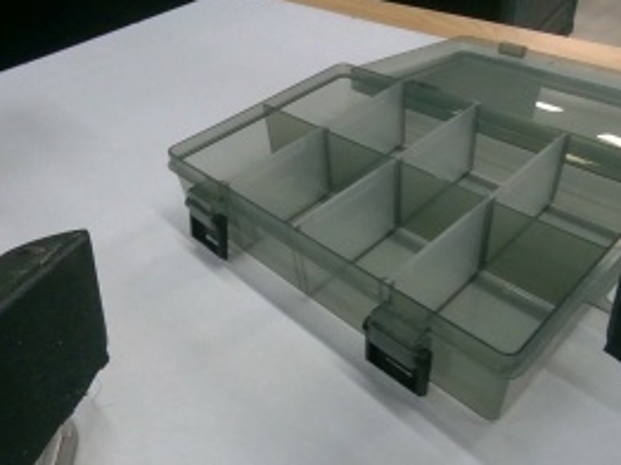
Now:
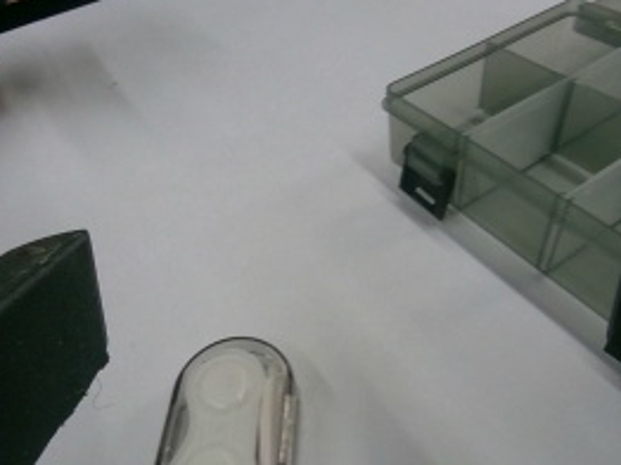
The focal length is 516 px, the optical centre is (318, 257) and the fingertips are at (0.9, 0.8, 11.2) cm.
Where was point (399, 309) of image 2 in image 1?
[180, 342]
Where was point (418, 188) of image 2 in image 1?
[207, 235]
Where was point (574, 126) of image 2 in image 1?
[339, 167]
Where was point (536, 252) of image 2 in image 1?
[298, 277]
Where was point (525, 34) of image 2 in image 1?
[300, 96]
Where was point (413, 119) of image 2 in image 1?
[192, 177]
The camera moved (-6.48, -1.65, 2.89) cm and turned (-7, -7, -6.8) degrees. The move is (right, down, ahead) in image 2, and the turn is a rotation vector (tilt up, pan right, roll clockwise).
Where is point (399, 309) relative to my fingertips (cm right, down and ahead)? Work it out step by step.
In image 1: (180, 342)
Lens distortion: small
Corrected for the turn = (180, 342) rotated by (7, 7, 6.8) degrees = (242, 264)
Parallax in x = 242 - 399 = -157 px
Pixels from centre = 242 - 318 = -76 px
Depth = (focal length * move right - pixels from centre * move ahead) / parallax = (516 * (-6.48) - (-76) * 2.89) / (-157) = (-3343.68 - (-219.64)) / (-157) = -3124.04 / (-157) = 19.9 cm
Right of the camera = (x - centre x) * depth / focal length = (399 - 318) * 19.9 / 516 = 3.1 cm
Down from the camera = (y - centre y) * depth / focal length = (309 - 257) * 19.9 / 516 = 2.0 cm
From the fingertips = (right, down, depth) - fingertips = (3.1, 2.0, 19.9) - (0.9, 0.8, 11.2) = (2.2, 1.2, 8.7) cm
If I closed now, would that point be between the fingertips? no
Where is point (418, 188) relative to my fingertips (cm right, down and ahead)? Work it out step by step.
In image 1: (207, 235)
Lens distortion: small
Corrected for the turn = (207, 235) rotated by (7, 7, 6.8) degrees = (278, 163)
Parallax in x = 278 - 418 = -140 px
Pixels from centre = 278 - 318 = -40 px
Depth = (focal length * move right - pixels from centre * move ahead) / parallax = (516 * (-6.48) - (-40) * 2.89) / (-140) = (-3343.68 - (-115.6)) / (-140) = -3228.08 / (-140) = 23.1 cm
Right of the camera = (x - centre x) * depth / focal length = (418 - 318) * 23.1 / 516 = 4.5 cm
Down from the camera = (y - centre y) * depth / focal length = (188 - 257) * 23.1 / 516 = -3.1 cm
From the fingertips = (right, down, depth) - fingertips = (4.5, -3.1, 23.1) - (0.9, 0.8, 11.2) = (3.6, -3.9, 11.9) cm
If I closed now, would that point be between the fingertips? no
